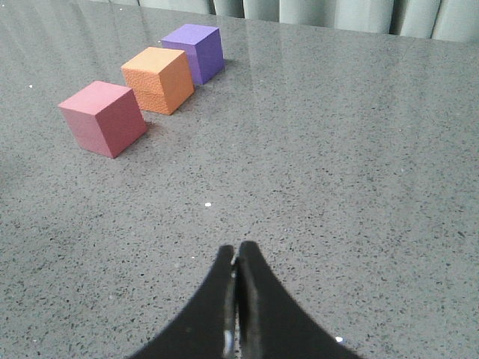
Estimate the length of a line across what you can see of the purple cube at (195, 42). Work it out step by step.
Physical size ≈ 8.1 cm
Opposite edges: (181, 27), (219, 70)
Size in the image = sqrt((219 - 181)^2 + (70 - 27)^2) = 57 px
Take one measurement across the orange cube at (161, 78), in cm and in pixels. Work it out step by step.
Physical size ≈ 8.8 cm
Opposite edges: (146, 49), (177, 107)
Size in the image = sqrt((177 - 146)^2 + (107 - 49)^2) = 66 px
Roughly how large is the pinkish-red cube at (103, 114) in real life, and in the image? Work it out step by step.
Physical size ≈ 8.5 cm
Opposite edges: (86, 86), (125, 148)
Size in the image = sqrt((125 - 86)^2 + (148 - 86)^2) = 73 px
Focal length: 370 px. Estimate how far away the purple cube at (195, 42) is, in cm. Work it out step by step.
Depth = focal length * physical size / size in the image = 370 * 8.1 / 57 = 52.6 cm
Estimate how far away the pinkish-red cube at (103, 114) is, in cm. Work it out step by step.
Depth = focal length * physical size / size in the image = 370 * 8.5 / 73 = 43.1 cm
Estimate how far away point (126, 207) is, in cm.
36.1
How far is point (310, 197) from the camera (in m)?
0.342
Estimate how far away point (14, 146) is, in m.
0.468
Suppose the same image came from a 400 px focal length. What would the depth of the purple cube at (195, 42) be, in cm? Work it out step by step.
Depth = focal length * physical size / size in the image = 400 * 8.1 / 57 = 56.8 cm
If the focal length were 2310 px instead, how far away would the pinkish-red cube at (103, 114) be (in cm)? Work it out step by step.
Depth = focal length * physical size / size in the image = 2310 * 8.5 / 73 = 269.0 cm
